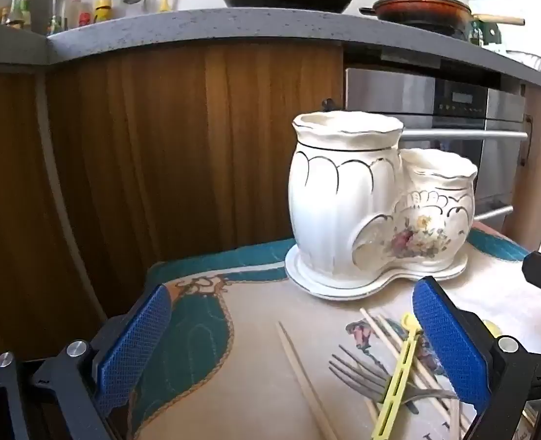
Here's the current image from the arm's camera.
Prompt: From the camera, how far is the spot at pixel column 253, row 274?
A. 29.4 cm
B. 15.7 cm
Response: A

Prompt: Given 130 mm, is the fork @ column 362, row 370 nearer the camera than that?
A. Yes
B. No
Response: B

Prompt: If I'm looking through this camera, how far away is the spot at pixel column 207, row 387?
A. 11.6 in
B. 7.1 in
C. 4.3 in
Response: B

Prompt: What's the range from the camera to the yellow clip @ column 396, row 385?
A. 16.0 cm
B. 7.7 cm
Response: A

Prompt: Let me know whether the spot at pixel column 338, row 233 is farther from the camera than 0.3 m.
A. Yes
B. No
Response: B

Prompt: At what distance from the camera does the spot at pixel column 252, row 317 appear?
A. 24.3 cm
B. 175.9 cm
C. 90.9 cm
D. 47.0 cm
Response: A

